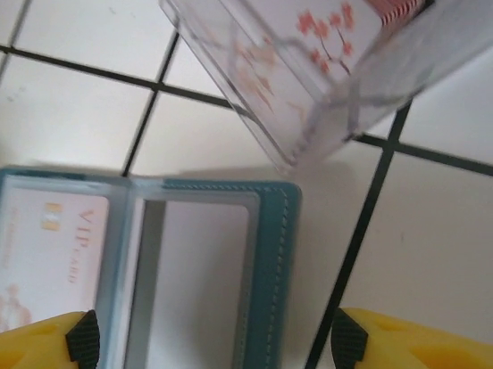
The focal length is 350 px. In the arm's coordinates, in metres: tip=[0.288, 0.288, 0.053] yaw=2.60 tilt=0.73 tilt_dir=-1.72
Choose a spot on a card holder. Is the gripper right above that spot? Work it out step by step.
Card holder: at (270, 204)
Going straight down, the gripper lands at: (240, 316)
Offset right in the picture ≈ 0.013 m
Offset up in the picture ≈ 0.037 m
Picture right, in the arm's axes = (cos(yaw), sin(yaw)) = (cos(2.60), sin(2.60)) = (-0.857, 0.516)
Picture up, in the arm's axes = (-sin(yaw), cos(yaw)) = (-0.516, -0.857)
Move = offset right × picture right + offset up × picture up = 0.013 × (-0.857, 0.516) + 0.037 × (-0.516, -0.857) = (-0.030, -0.025) m
Goal = tip + move = (0.288, 0.288) + (-0.030, -0.025) = (0.258, 0.263) m
Length of the move = √((-0.030)² + (-0.025)²) = 0.039 m
Lined up (within 0.02 m)? 0.039 ≥ 0.02, so no
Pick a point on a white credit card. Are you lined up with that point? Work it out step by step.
White credit card: at (49, 232)
Going straight down, the gripper lands at: (240, 316)
Offset right in the picture ≈ -0.085 m
Offset up in the picture ≈ 0.033 m
Picture right, in the arm's axes = (cos(yaw), sin(yaw)) = (cos(2.60), sin(2.60)) = (-0.857, 0.516)
Picture up, in the arm's axes = (-sin(yaw), cos(yaw)) = (-0.516, -0.857)
Move = offset right × picture right + offset up × picture up = -0.085 × (-0.857, 0.516) + 0.033 × (-0.516, -0.857) = (0.056, -0.072) m
Goal = tip + move = (0.288, 0.288) + (0.056, -0.072) = (0.344, 0.216) m
Length of the move = √(0.056² + (-0.072)²) = 0.091 m
Lined up (within 0.02 m)? 0.091 ≥ 0.02, so no
